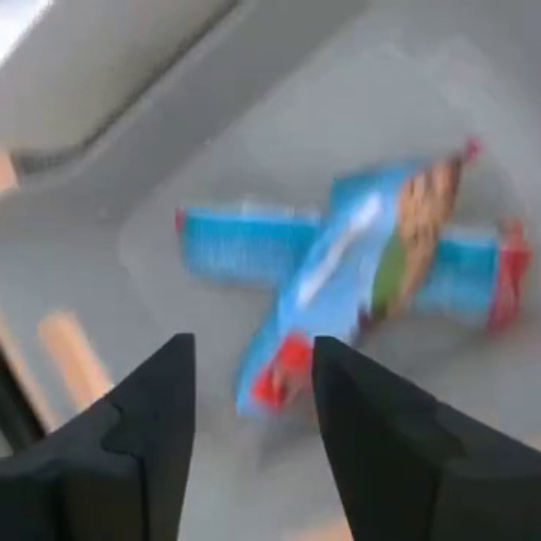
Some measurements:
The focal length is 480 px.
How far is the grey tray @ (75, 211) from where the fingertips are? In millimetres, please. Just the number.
118
